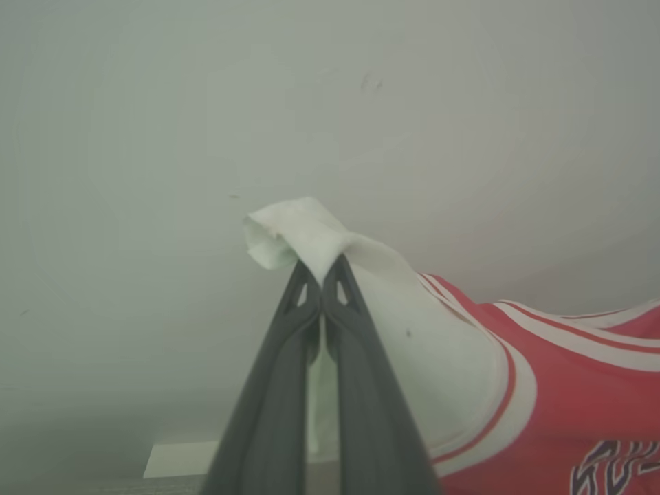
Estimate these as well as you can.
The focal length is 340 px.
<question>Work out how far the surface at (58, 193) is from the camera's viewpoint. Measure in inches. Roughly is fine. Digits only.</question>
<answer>11</answer>
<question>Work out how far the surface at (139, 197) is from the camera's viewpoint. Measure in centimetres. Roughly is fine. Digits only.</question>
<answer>29</answer>
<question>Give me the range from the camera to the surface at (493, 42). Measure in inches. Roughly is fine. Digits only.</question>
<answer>9</answer>
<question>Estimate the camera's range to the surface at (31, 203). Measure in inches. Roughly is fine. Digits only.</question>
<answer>11</answer>
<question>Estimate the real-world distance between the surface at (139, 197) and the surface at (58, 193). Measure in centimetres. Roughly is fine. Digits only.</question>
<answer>7</answer>
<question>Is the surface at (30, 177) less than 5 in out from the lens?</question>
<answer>No</answer>
